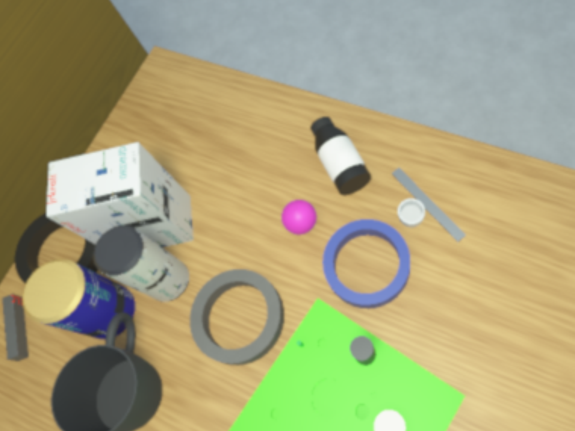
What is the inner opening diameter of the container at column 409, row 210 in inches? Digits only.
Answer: 1.1
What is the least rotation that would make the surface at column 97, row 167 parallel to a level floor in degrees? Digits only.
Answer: 0
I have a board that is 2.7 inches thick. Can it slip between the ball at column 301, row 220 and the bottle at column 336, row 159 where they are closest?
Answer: No
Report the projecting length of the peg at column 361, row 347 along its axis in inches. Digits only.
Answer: 2.1
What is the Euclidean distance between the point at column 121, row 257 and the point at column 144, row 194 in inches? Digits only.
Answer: 2.7
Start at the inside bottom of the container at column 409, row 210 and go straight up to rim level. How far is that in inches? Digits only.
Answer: 0.6
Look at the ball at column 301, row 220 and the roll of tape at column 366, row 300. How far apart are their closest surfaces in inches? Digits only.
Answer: 1.1
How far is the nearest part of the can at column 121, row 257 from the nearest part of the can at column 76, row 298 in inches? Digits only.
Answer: 0.7
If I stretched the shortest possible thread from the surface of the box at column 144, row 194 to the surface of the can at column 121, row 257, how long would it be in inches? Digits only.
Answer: 0.7
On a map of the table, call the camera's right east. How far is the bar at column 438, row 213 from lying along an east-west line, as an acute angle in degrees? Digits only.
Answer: 54
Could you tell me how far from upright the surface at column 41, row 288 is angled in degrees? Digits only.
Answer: 90
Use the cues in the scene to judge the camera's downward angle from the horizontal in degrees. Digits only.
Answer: 66
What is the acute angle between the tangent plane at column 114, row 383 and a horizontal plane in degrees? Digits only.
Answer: 0
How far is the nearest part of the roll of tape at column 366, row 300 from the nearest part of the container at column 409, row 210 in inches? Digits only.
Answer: 0.6
